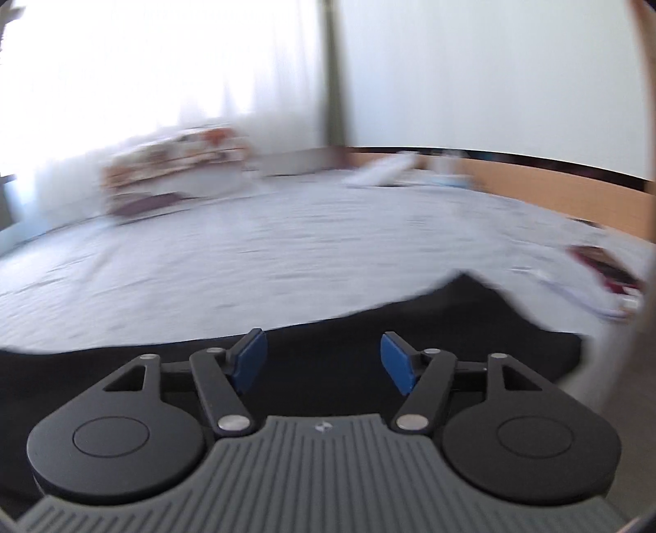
1. What depth would a depth sensor at the camera report for the spot at (504, 153)? Answer in a sentence.
The z-distance from the camera to the spot at (504, 153) is 78.6 cm.
2. What depth would a depth sensor at the camera report for the spot at (326, 148)? Answer in a sentence.
The z-distance from the camera to the spot at (326, 148) is 178.2 cm.
3. What depth would a depth sensor at the camera report for the spot at (155, 50)? Answer in a sentence.
The z-distance from the camera to the spot at (155, 50) is 119.3 cm.
